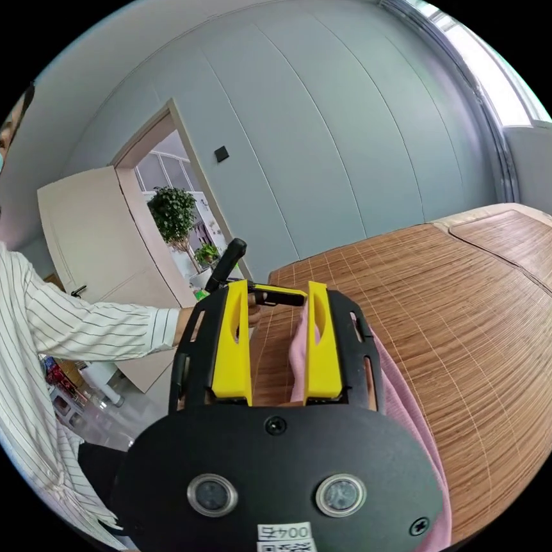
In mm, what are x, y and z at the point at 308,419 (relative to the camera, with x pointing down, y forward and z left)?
(43, 43, -10)

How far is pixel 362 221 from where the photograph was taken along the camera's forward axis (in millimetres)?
1483

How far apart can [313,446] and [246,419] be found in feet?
0.072

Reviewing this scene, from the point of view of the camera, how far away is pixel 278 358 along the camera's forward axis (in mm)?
406

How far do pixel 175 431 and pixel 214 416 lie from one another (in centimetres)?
1.5

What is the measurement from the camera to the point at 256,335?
1.703ft

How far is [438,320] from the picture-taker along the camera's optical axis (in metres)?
0.297

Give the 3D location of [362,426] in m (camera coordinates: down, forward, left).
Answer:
(0.046, 0.039, -0.027)

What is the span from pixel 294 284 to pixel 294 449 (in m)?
0.719

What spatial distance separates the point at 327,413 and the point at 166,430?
5.3cm

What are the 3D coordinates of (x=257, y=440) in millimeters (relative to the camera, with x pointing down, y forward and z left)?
(47, 38, 6)

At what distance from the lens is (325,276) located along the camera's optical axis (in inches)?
27.47

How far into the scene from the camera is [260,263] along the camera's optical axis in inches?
70.63

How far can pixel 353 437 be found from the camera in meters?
0.037

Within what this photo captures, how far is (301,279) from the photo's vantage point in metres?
0.758

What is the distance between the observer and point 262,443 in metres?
0.037

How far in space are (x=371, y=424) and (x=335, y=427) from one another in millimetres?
12
